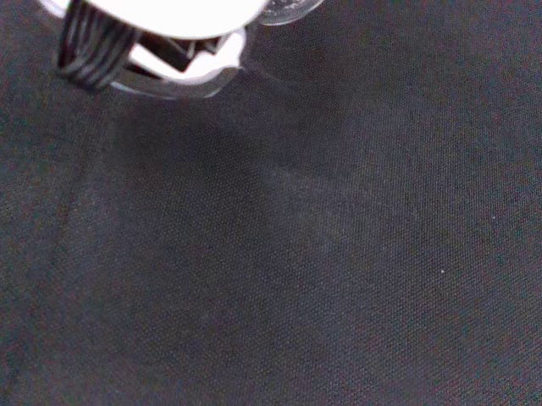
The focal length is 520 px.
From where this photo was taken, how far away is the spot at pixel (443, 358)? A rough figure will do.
129 millimetres
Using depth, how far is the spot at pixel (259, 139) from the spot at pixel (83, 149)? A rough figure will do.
45 millimetres
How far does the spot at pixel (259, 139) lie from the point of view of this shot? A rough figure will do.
140 millimetres
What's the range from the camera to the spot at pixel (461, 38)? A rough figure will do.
173 millimetres
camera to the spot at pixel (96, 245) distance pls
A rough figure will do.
119 millimetres
